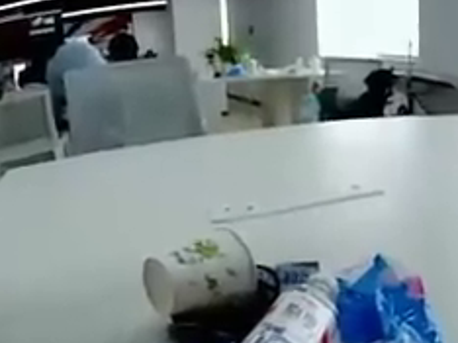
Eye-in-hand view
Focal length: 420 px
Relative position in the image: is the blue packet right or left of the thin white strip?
right
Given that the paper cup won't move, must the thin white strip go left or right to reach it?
left
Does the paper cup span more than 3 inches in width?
no
